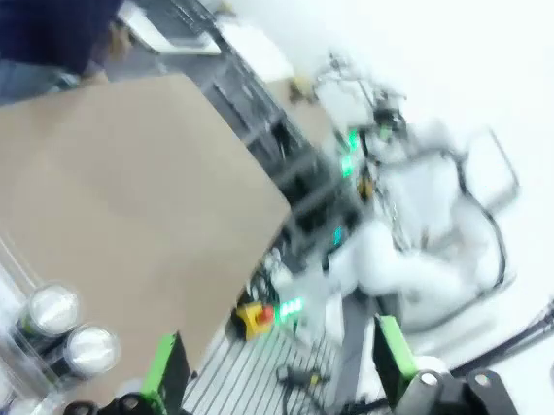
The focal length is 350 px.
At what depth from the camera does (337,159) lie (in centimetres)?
303.3

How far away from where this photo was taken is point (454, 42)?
12.243ft

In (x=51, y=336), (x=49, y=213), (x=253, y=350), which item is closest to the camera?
(x=51, y=336)

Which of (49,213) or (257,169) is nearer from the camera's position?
(49,213)

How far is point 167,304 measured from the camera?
1.940 feet

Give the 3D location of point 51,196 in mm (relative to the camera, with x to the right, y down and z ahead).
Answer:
(-376, -24, 504)

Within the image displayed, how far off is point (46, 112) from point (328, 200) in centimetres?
277.2

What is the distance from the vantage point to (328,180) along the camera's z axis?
3.218 metres

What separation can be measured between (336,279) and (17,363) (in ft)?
2.748

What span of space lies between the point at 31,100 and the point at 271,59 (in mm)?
3154

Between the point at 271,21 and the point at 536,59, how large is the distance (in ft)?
11.771

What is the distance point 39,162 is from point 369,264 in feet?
2.697

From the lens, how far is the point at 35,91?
576 millimetres

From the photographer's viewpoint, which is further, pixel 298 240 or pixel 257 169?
pixel 298 240

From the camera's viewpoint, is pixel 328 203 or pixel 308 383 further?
pixel 328 203

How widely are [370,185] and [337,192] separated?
33.3 centimetres

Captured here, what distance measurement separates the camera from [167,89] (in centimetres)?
98.9

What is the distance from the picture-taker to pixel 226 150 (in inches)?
42.45

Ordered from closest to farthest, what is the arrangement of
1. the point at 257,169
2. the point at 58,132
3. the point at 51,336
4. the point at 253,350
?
the point at 51,336, the point at 58,132, the point at 253,350, the point at 257,169

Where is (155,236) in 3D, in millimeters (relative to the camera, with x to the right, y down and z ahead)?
(-238, 55, 660)

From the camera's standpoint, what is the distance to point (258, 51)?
3.168 m

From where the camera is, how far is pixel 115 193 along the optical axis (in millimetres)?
629

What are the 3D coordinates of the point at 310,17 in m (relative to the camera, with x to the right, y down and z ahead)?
(0.457, -2.570, 4.281)
